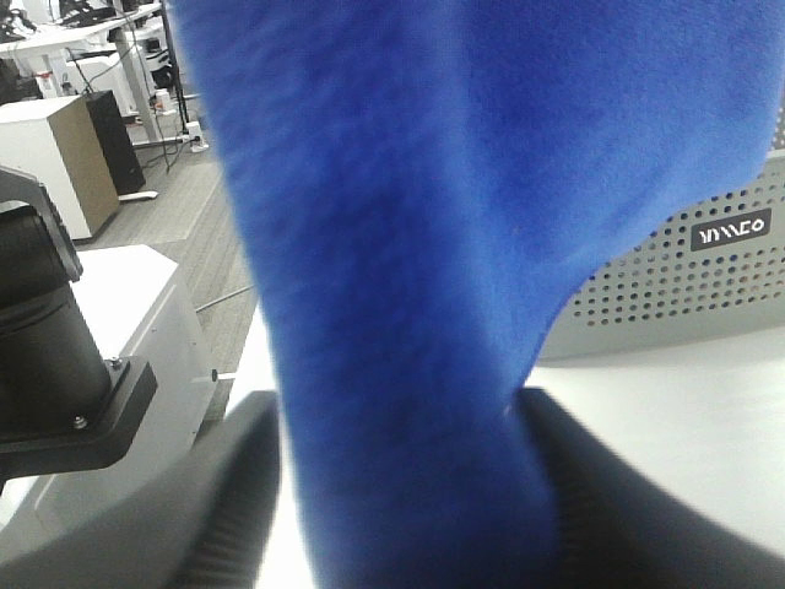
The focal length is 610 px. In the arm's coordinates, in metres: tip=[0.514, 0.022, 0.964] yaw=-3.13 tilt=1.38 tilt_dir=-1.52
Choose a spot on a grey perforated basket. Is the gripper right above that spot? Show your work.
Grey perforated basket: pixel (704, 279)
Where the gripper would land: below the picture
Error right in the picture ≈ 0.204 m
Error up in the picture ≈ 0.293 m
Picture right, in the arm's axes = (cos(yaw), sin(yaw)) = (cos(-3.13), sin(-3.13)) = (-1.000, -0.012)
Picture up, in the arm's axes = (-sin(yaw), cos(yaw)) = (0.012, -1.000)
Move = error right * picture right + error up * picture up = 0.204 * (-1.000, -0.012) + 0.293 * (0.012, -1.000) = (-0.200, -0.295) m
Target = tip + move = (0.514, 0.022) + (-0.200, -0.295) = (0.314, -0.273) m
Distance to move = sqrt((-0.200)^2 + (-0.295)^2) = 0.356 m
Lined up (within 0.02 m)? 0.356 >= 0.02, so no
